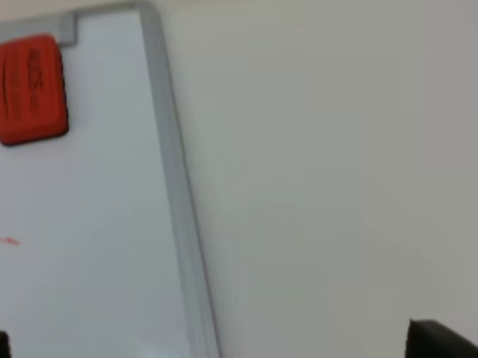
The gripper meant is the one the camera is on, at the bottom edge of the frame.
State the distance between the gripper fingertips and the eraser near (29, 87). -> 377 millimetres.
